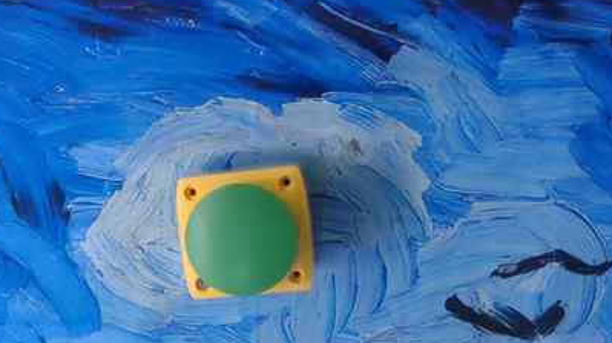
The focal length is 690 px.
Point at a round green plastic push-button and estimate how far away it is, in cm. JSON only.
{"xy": [241, 233], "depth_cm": 35.7}
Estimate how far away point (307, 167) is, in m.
0.430
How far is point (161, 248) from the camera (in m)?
0.448
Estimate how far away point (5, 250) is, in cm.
46.1
